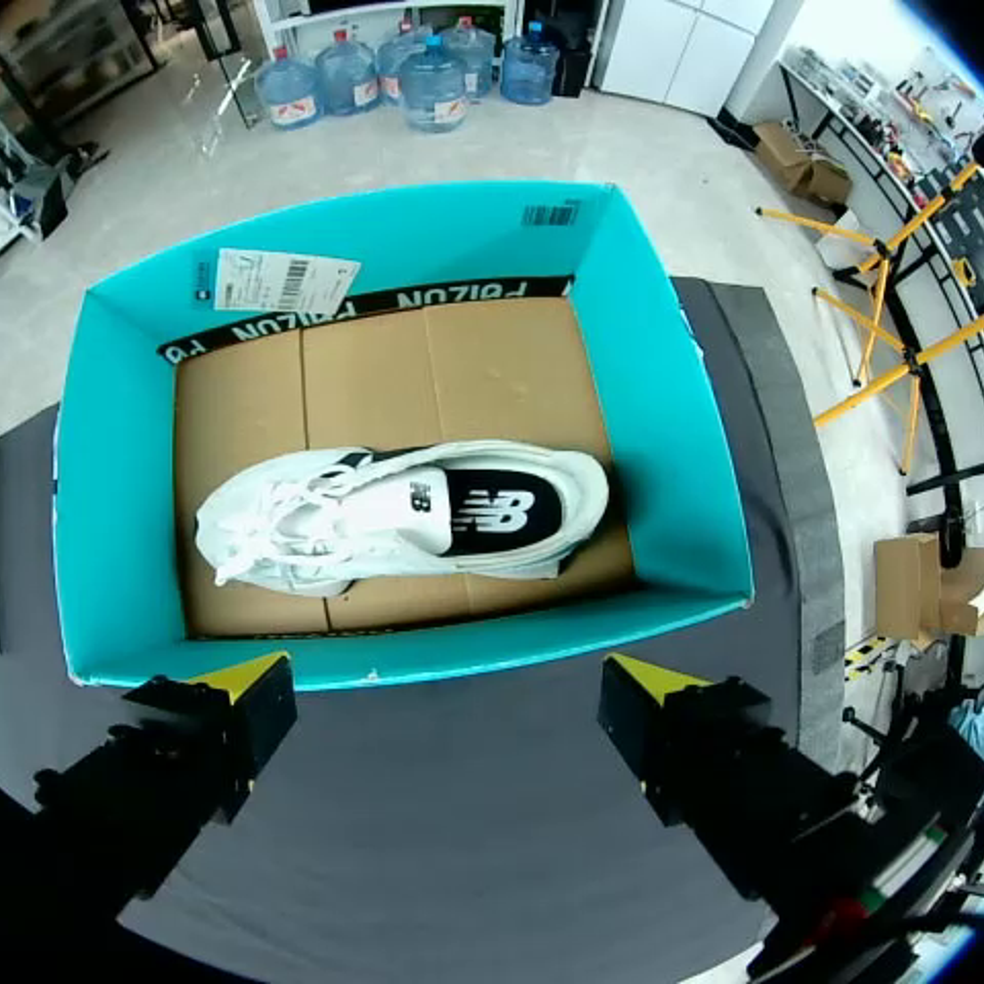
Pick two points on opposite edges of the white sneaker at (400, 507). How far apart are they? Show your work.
Real span ≈ 7.3 cm
Endpoints: (396, 452), (406, 574)
Span in pixels = √((406 - 396)² + (574 - 452)²) = 122 px
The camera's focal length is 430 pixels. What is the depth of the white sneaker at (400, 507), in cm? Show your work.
Distance from the camera = focal length × real span / span in pixels = 430 × 7.3 / 122 = 25.7 cm
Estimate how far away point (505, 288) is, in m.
0.347
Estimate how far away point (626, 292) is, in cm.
25.8
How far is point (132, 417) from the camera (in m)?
0.281
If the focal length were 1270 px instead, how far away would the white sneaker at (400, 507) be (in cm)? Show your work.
Distance from the camera = focal length × real span / span in pixels = 1270 × 7.3 / 122 = 76.0 cm
